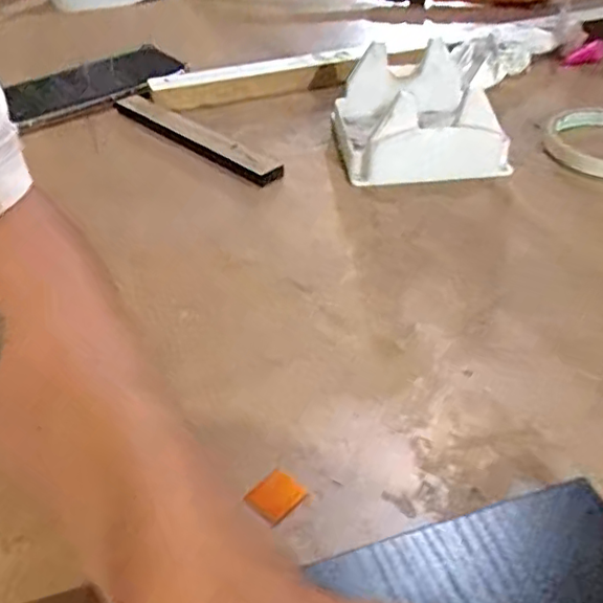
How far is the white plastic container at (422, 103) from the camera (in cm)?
43.9
